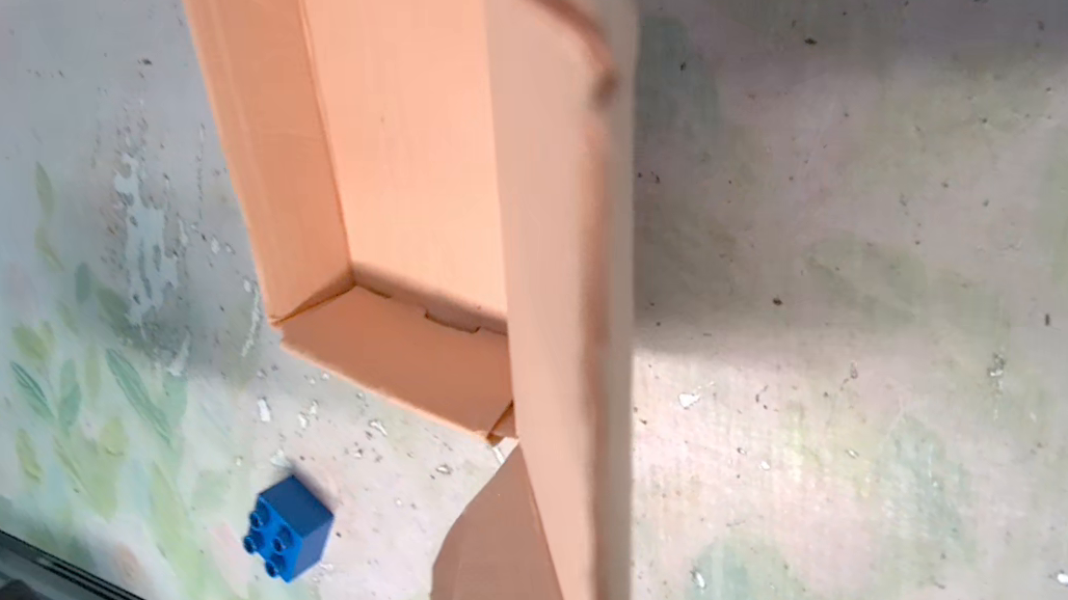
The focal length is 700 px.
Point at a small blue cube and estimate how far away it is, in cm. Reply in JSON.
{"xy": [287, 522], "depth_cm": 32.8}
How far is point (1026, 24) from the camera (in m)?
0.170
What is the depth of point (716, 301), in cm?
22.3
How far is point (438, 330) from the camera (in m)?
0.269
